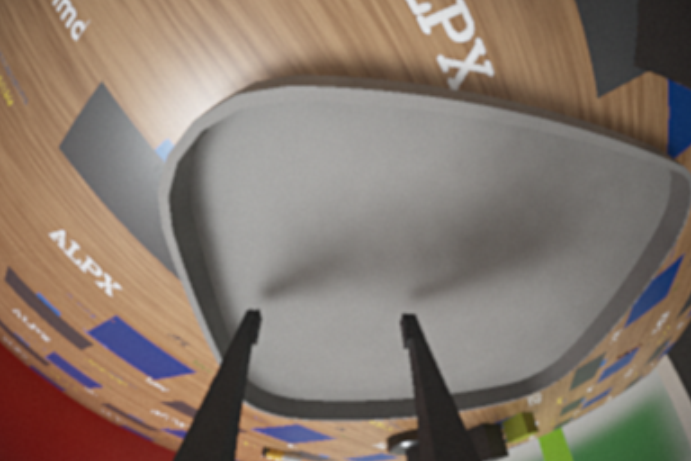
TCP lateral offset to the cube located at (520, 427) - Right by 26.3 cm
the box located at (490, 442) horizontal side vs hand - Right
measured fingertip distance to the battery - 38.5 cm
